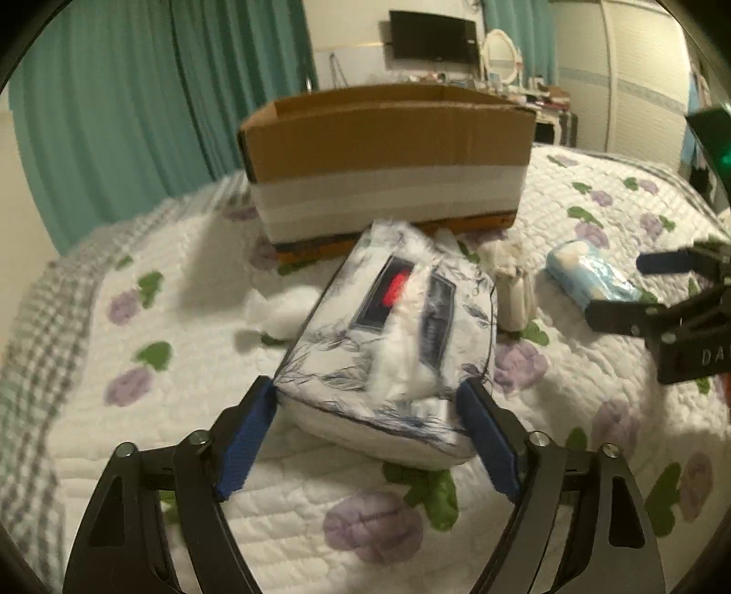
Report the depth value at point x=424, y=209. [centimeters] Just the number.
19.1

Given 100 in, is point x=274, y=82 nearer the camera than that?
Yes

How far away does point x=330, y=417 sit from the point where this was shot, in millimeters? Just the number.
94

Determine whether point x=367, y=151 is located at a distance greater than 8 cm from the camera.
Yes

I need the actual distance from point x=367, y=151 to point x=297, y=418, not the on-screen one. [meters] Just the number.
0.150

